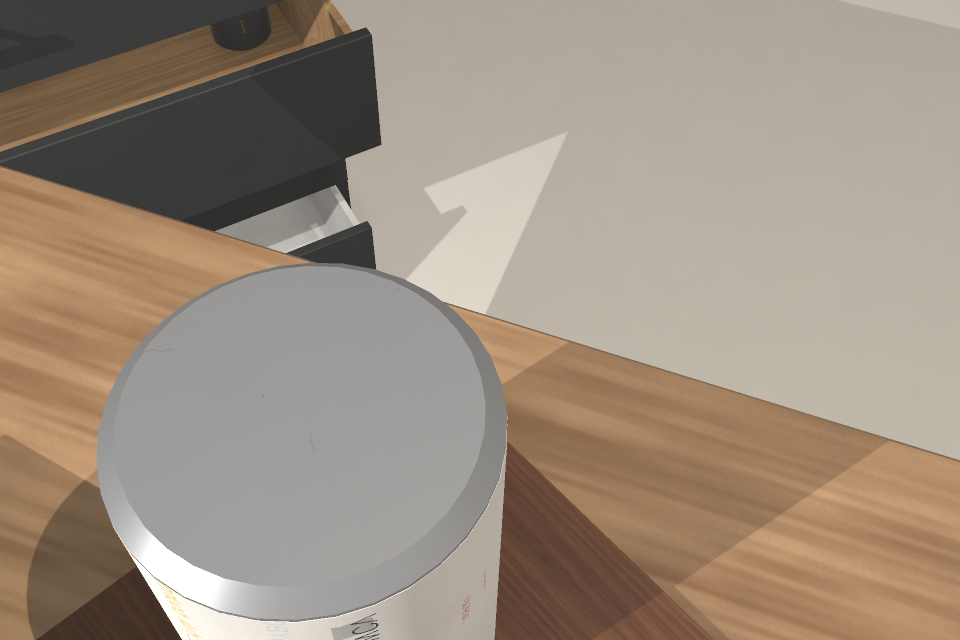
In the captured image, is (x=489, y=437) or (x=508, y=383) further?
(x=508, y=383)

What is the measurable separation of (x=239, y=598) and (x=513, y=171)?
1367mm

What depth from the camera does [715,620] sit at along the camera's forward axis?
291 mm

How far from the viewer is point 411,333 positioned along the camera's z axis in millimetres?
207

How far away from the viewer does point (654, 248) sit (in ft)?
4.736

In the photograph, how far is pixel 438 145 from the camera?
5.076 ft

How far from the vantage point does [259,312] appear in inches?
8.25

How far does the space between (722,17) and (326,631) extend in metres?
1.665

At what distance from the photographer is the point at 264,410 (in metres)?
0.197

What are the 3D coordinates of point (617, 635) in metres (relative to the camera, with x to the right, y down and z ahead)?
(0.036, 0.082, 0.286)

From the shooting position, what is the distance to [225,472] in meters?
0.190

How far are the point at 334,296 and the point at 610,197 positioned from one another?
1309mm

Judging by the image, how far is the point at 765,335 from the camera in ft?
4.478

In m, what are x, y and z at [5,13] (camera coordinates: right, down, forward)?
(-0.365, -0.236, 0.846)

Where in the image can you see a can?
(311, 461)

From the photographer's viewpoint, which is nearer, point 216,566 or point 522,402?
point 216,566

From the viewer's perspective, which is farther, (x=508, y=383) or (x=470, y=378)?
(x=508, y=383)
